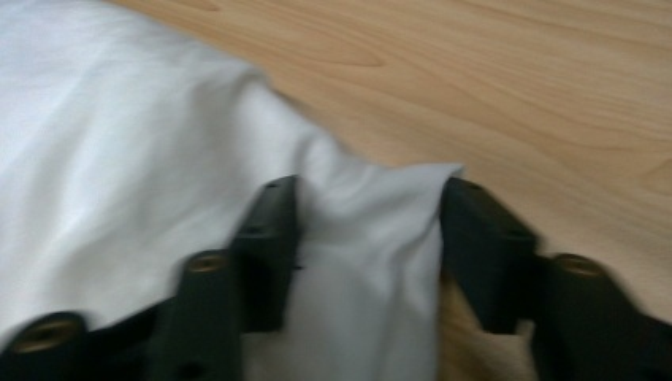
Q1. Pick the farther one: pixel [19, 218] or pixel [133, 357].
A1. pixel [19, 218]

Q2. From the camera, how far is pixel [347, 251]?
A2. ~0.092 metres

Q3. depth of pixel [257, 181]
A3. ~0.116 metres

Q4. Distance of pixel [257, 70] from the lens?
A4. ~0.152 metres

